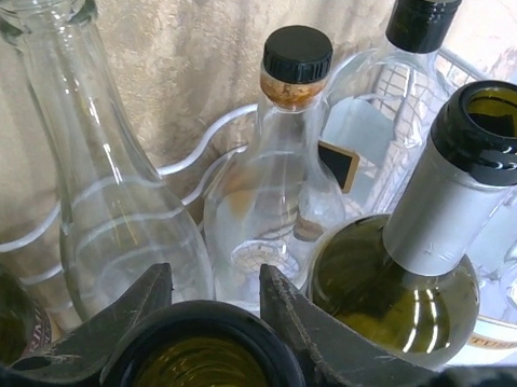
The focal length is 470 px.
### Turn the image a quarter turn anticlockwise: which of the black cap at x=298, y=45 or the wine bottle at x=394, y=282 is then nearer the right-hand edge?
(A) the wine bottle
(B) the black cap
A

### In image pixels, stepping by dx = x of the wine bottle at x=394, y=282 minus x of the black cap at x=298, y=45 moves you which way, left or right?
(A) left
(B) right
B

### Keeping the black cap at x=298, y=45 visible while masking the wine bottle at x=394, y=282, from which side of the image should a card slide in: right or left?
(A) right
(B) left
A

